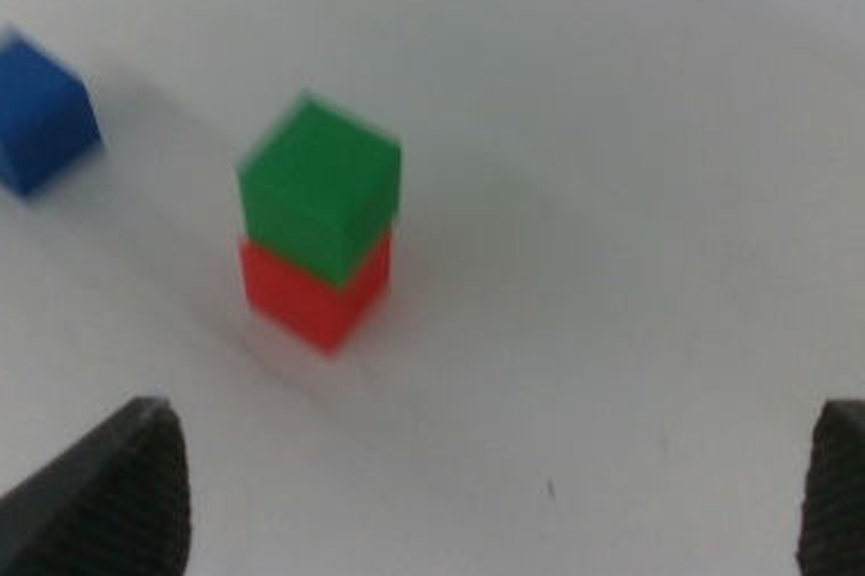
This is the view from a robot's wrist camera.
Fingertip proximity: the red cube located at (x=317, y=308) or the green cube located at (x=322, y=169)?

green cube

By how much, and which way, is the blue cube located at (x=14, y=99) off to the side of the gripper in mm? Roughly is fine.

left by 206

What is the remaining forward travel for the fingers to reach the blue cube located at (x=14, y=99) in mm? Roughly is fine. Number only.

361

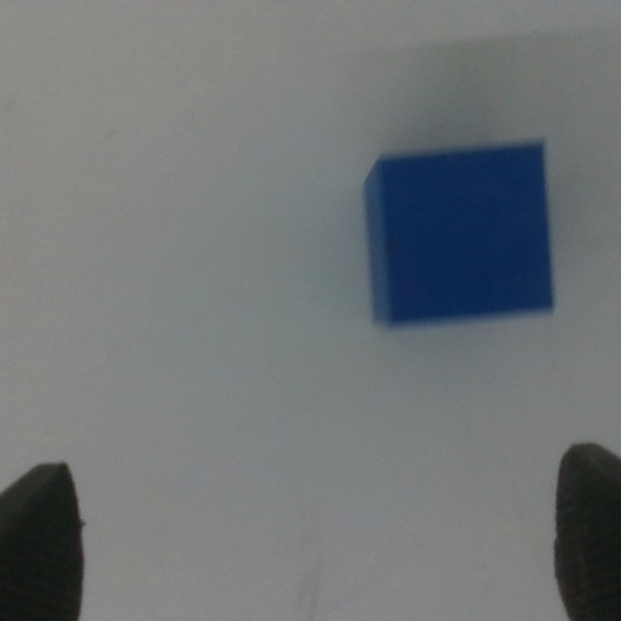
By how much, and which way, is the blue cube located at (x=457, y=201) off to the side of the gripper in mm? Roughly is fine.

right by 42

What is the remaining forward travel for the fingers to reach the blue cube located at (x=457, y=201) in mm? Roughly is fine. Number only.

126

